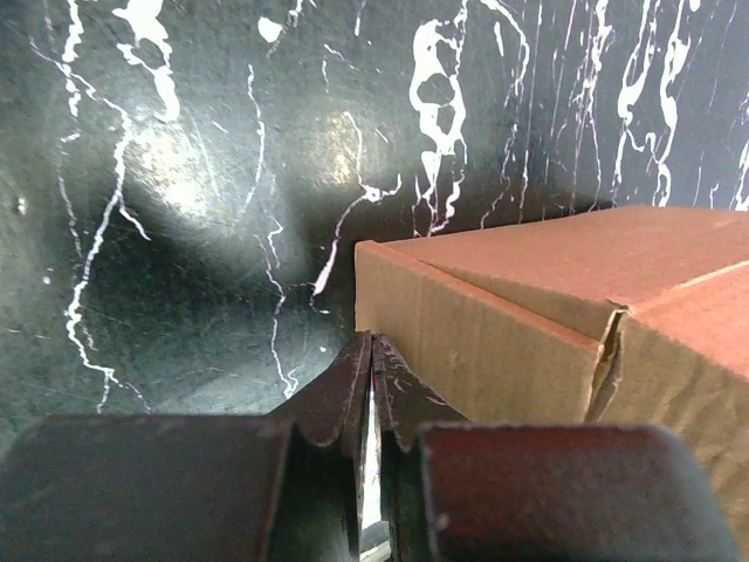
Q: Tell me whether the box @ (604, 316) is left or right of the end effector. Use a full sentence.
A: To center on the box @ (604, 316), the arm must translate right.
